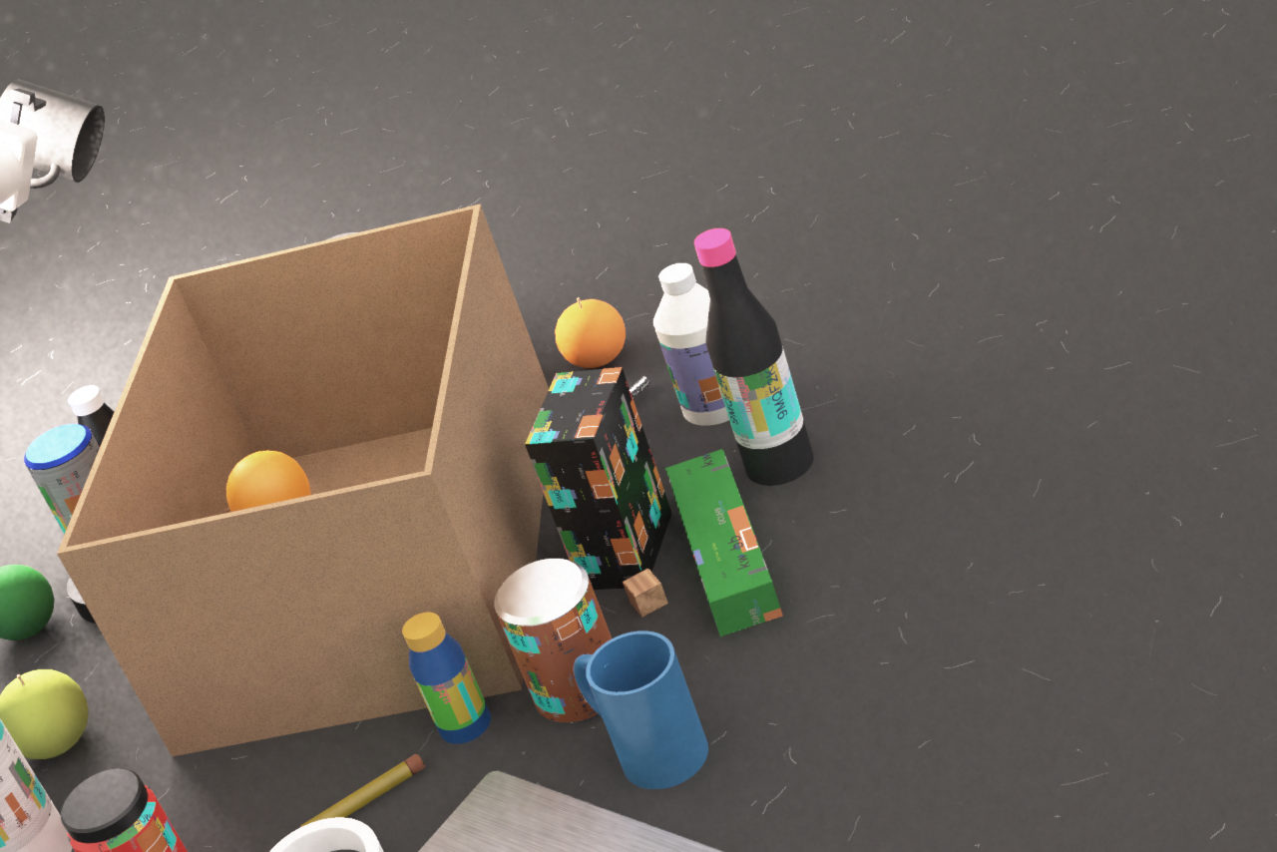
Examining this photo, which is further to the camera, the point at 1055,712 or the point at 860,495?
the point at 860,495

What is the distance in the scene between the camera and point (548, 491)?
1652 mm

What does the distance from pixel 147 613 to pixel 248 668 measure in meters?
0.092

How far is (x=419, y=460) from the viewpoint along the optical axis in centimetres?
193.4

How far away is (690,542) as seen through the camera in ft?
5.457

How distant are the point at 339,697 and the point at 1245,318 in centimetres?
82.4

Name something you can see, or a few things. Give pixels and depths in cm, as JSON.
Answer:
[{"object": "marker", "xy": [372, 790], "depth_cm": 157.0}, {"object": "bottle", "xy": [445, 679], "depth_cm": 156.5}]

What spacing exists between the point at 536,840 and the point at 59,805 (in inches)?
17.48

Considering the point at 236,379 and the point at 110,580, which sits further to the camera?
the point at 236,379

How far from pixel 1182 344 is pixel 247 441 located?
0.870m

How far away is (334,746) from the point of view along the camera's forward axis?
1640mm

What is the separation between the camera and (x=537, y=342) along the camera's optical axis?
205.1cm

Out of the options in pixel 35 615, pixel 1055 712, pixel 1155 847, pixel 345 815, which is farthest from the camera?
pixel 35 615

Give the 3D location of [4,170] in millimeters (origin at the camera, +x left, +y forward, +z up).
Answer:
(626, 2043, 253)

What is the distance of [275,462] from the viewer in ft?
5.633

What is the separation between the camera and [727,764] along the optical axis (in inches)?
59.16

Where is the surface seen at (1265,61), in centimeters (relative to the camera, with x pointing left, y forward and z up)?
(-63.7, 210.0, 37.0)

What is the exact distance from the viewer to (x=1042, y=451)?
169.3 cm
